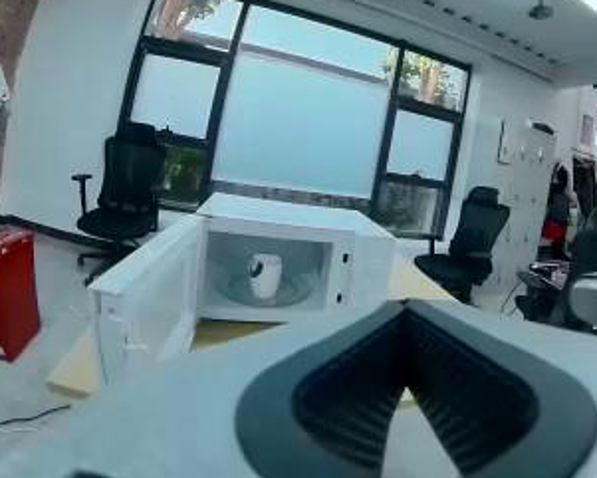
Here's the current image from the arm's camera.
Estimate, in the real 3D scene, the distance from the cup at [264, 278] to pixel [586, 179]. Use m. A rough figure will do.
Answer: 4.0 m
Depth estimate for the microwave at [288, 231], please. Use m. A rough figure will do.
Answer: 0.7 m
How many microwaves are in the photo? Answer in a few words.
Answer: Just one
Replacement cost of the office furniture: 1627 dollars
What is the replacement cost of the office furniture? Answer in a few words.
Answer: 1627 dollars
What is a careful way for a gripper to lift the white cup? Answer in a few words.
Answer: Grip its sides gently, keeping it upright
Could you tell me how far apart pixel [121, 141] and the microwave at [288, 231] really are? Use m. A rough figure will do.
Answer: 2.2 m
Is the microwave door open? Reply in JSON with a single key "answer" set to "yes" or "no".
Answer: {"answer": "yes"}
